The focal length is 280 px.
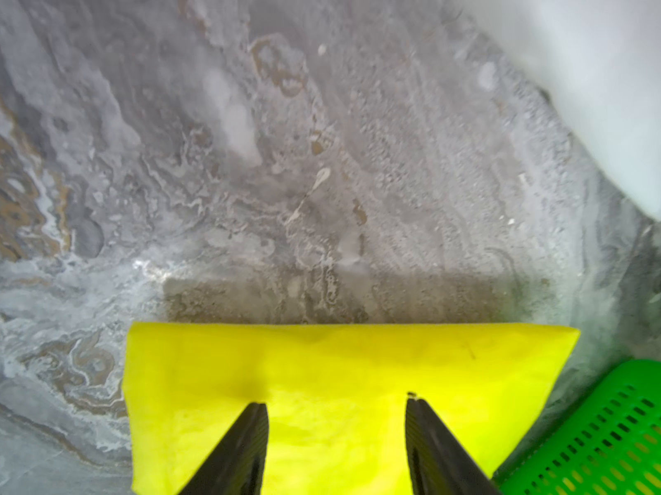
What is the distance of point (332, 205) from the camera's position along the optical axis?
0.12m

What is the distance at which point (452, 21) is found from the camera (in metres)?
0.11

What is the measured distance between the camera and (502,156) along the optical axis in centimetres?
13.5

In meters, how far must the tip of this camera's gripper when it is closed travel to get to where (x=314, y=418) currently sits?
0.02

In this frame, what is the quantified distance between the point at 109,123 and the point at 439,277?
0.15m

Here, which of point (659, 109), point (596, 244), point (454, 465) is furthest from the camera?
point (596, 244)

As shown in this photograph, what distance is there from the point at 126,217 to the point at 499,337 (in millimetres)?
168

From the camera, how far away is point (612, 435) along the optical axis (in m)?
0.18

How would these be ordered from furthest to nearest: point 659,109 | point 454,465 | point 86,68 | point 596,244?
point 596,244
point 659,109
point 86,68
point 454,465

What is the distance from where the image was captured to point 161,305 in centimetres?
12.1

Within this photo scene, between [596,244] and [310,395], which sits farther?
[596,244]

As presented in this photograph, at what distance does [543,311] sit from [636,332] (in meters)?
0.10

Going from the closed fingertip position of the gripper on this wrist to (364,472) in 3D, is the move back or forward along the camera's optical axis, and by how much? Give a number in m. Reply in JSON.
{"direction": "forward", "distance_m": 0.023}

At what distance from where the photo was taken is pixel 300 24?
4.02 inches

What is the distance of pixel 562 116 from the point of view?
12.3 cm

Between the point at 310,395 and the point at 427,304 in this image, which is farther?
the point at 427,304

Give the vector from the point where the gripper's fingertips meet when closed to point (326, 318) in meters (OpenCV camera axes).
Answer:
(-0.005, -0.018, 0.045)

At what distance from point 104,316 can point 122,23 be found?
3.99 inches

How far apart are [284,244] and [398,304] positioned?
2.67 inches

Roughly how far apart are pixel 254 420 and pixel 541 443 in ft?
0.83

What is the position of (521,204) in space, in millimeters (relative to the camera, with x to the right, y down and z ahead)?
(103, -22, 146)

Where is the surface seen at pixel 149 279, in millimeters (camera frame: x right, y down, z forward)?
(-74, 13, 117)

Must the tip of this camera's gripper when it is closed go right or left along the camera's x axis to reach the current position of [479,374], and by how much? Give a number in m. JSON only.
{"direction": "right", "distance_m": 0.063}

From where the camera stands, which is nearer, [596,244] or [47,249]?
[47,249]

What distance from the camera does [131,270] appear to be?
114mm

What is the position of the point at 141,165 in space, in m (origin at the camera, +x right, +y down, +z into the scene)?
(-0.069, -0.028, 0.104)

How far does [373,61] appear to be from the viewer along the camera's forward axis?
11.1 centimetres
